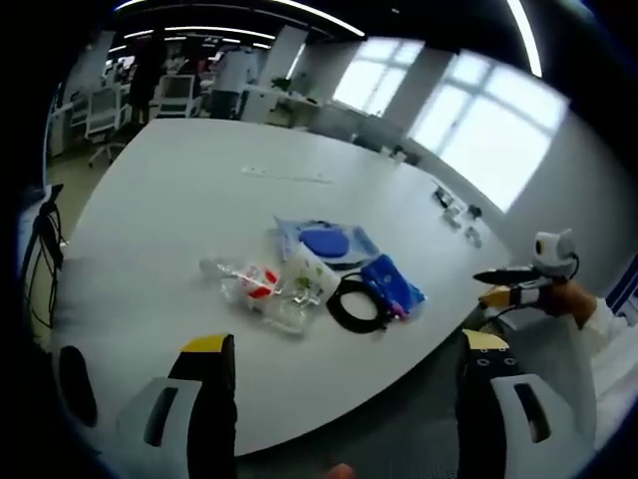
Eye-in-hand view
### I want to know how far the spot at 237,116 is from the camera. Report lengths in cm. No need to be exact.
235 centimetres

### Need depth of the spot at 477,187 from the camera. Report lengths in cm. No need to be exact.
209 centimetres

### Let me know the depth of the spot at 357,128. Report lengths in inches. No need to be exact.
87 inches

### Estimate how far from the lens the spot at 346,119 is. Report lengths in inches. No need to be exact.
84 inches

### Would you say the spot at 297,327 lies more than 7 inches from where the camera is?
Yes

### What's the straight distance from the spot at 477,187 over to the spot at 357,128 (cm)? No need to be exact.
160 centimetres

